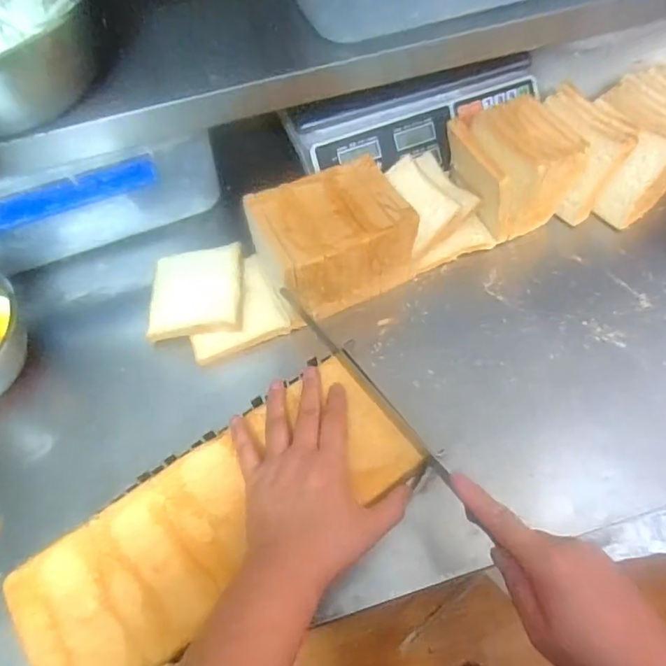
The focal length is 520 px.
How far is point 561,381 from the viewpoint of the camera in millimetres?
569

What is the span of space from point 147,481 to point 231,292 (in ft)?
0.854

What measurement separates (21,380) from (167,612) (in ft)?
1.173

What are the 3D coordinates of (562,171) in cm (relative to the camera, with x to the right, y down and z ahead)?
(25.8, -18.2, 58.9)

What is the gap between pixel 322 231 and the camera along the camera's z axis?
1.798 ft

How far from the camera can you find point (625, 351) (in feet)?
1.911

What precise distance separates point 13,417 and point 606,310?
2.238 ft

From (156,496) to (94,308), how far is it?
0.354 metres

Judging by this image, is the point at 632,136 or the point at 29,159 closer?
the point at 29,159

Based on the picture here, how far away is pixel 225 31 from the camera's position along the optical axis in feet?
1.933

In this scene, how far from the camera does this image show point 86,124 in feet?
1.721

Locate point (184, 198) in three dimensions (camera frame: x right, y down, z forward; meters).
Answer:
(-0.189, -0.171, 0.666)

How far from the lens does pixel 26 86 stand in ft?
1.581

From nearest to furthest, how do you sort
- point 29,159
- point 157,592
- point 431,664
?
point 157,592 < point 29,159 < point 431,664

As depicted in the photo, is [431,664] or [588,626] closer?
[588,626]

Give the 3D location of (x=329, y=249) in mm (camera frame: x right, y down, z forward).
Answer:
(-3, -86, 540)

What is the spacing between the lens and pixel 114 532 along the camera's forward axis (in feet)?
1.315

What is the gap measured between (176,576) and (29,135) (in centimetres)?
43.5

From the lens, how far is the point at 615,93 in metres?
0.634

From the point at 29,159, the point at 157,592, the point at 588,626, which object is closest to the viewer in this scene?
the point at 588,626

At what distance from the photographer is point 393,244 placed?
0.561 metres

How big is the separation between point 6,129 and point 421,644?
3.888 feet
